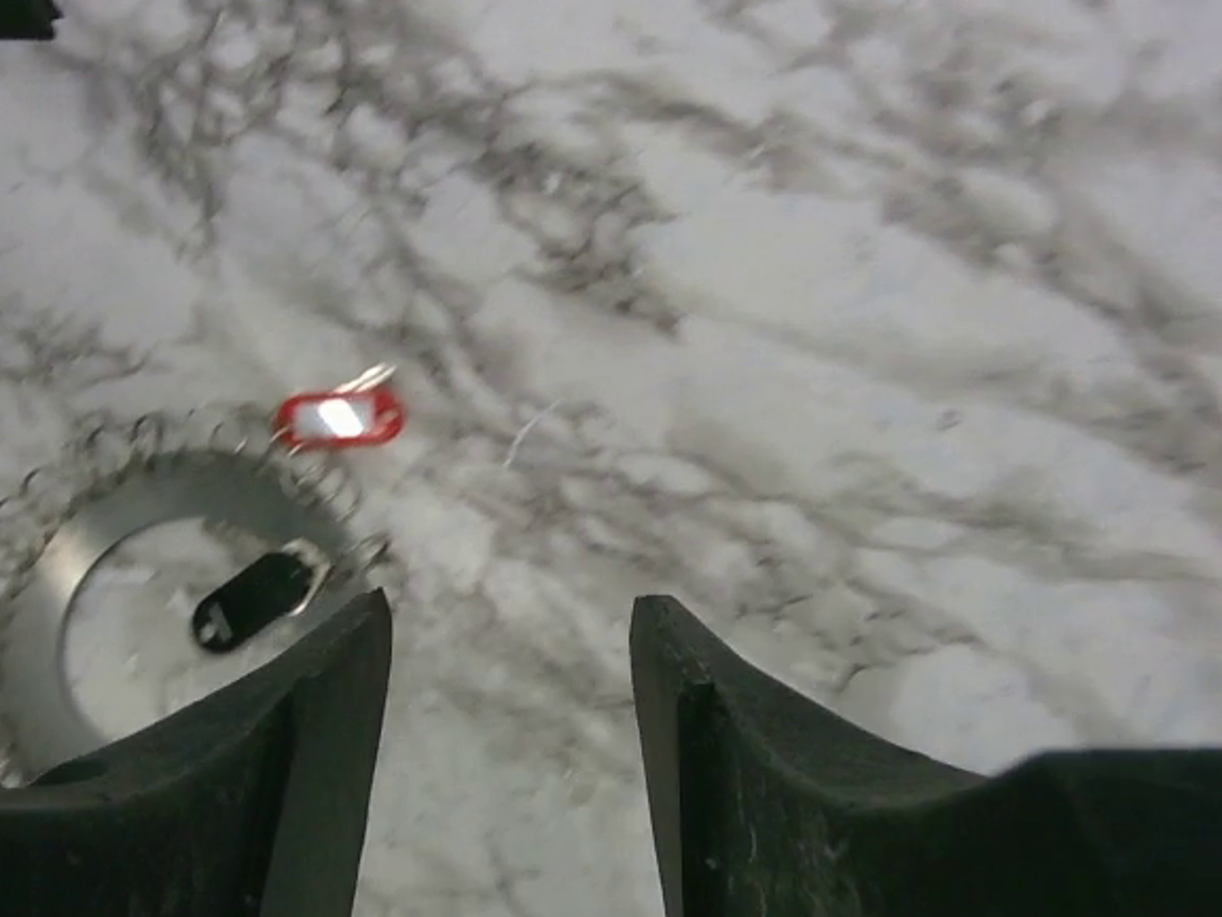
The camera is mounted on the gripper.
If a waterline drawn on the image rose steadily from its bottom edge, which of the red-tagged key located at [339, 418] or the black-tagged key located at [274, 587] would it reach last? the red-tagged key
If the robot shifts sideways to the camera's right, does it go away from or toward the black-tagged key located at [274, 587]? away from
